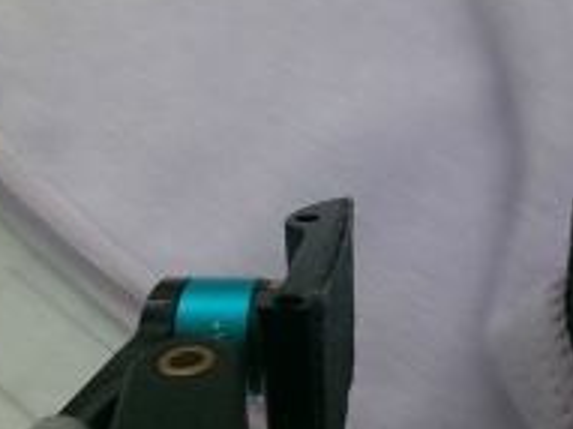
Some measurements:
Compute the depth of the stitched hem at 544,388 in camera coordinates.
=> About 10.7 centimetres from the camera.
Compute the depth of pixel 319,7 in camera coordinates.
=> About 20.1 centimetres from the camera.
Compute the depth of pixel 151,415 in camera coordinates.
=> About 6.4 centimetres from the camera.
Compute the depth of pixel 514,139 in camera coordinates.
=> About 16.3 centimetres from the camera.
